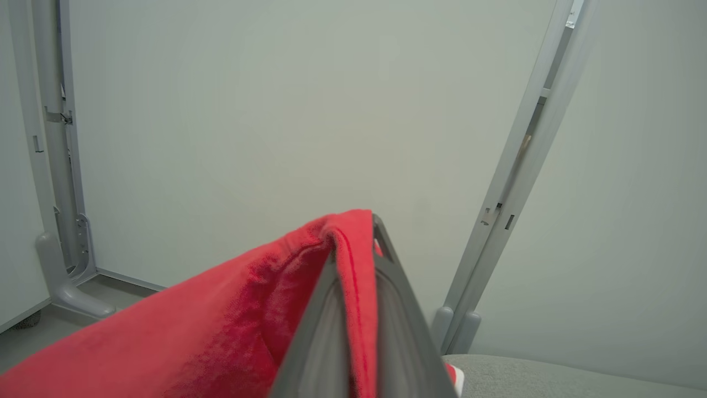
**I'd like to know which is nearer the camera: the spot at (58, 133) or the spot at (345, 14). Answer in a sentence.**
That would be the spot at (345, 14).

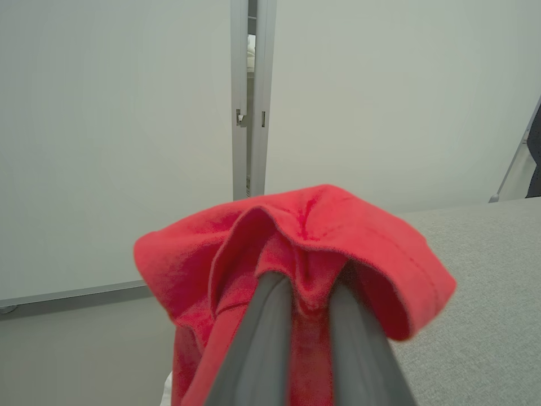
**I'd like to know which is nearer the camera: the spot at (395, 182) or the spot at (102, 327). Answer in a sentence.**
That would be the spot at (102, 327).

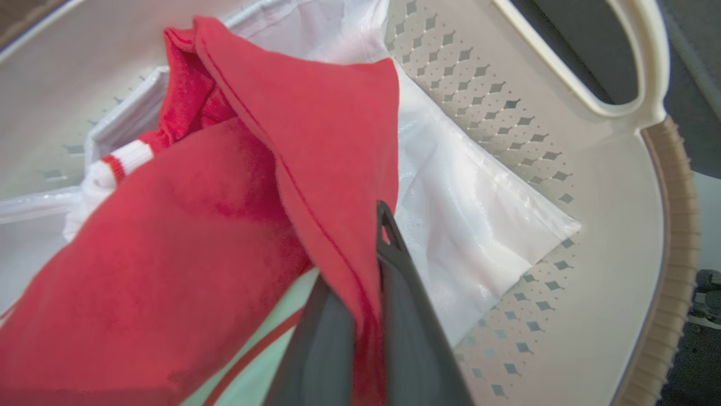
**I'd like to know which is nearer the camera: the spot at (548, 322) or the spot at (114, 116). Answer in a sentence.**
That would be the spot at (114, 116).

